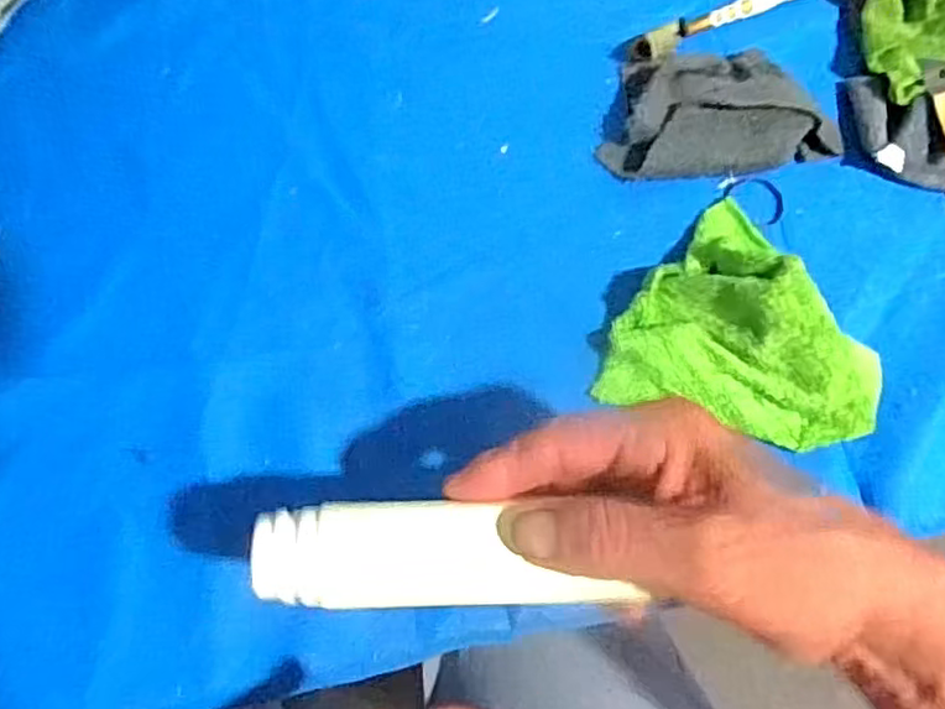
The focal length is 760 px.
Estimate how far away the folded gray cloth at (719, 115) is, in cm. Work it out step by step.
Opposite edges: (594, 152), (841, 138)
Actual size ≈ 12.9 cm
Apparent size = sqrt((841 - 594)^2 + (152 - 138)^2) = 247 px
Depth = focal length * actual size / apparent size = 760 * 12.9 / 247 = 39.7 cm
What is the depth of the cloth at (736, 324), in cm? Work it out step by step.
Opposite edges: (611, 320), (882, 389)
Actual size ≈ 12.7 cm
Apparent size = sqrt((882 - 611)^2 + (389 - 320)^2) = 280 px
Depth = focal length * actual size / apparent size = 760 * 12.7 / 280 = 34.5 cm
